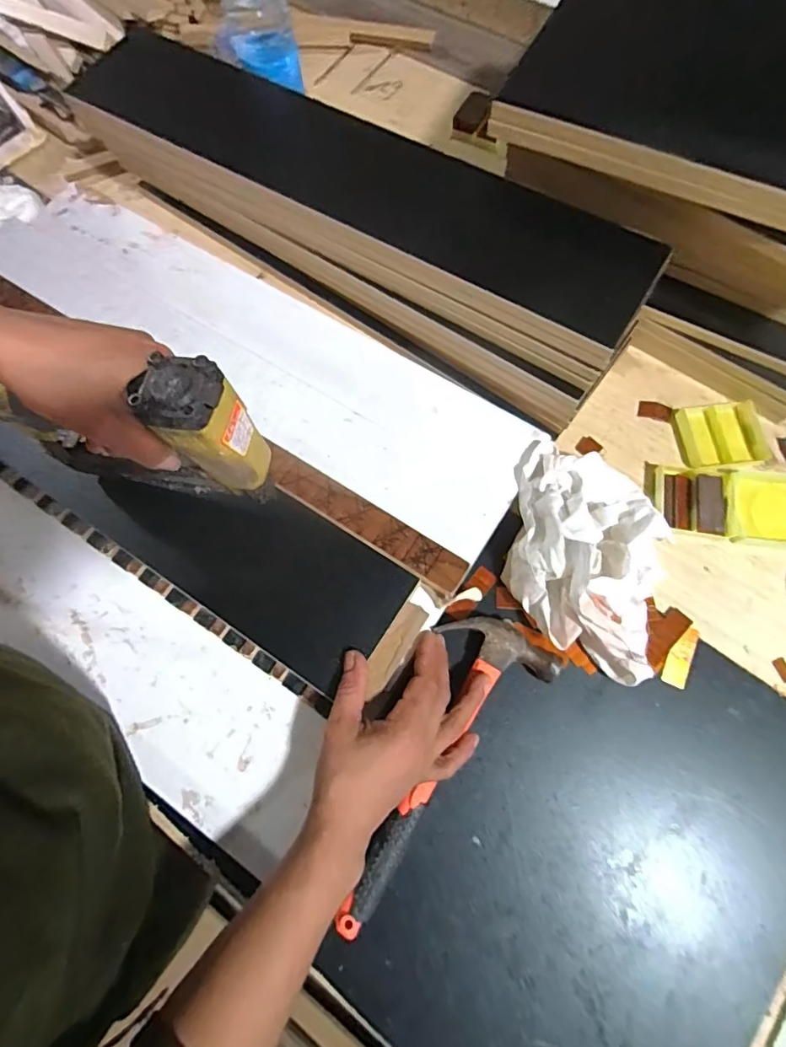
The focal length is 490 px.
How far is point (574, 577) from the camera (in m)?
0.378
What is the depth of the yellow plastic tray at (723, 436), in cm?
47.0
